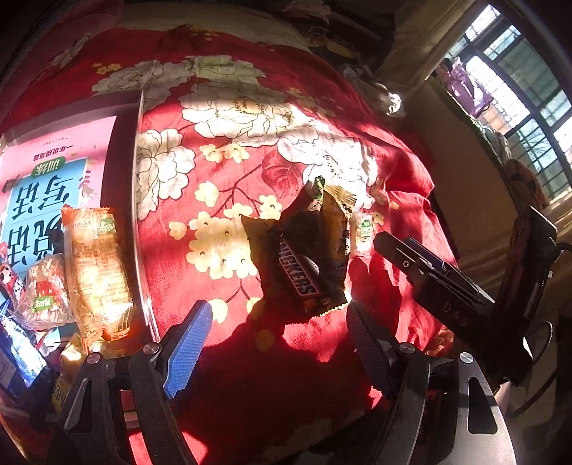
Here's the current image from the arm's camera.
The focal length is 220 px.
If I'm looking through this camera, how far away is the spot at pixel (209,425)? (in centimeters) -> 11.2cm.
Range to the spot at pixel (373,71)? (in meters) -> 1.125m.
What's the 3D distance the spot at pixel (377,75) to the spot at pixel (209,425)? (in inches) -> 73.0in.
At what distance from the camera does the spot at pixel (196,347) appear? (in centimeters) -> 9.0cm.
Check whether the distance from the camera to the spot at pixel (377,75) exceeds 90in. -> No.
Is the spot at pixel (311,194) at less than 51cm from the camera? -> Yes.
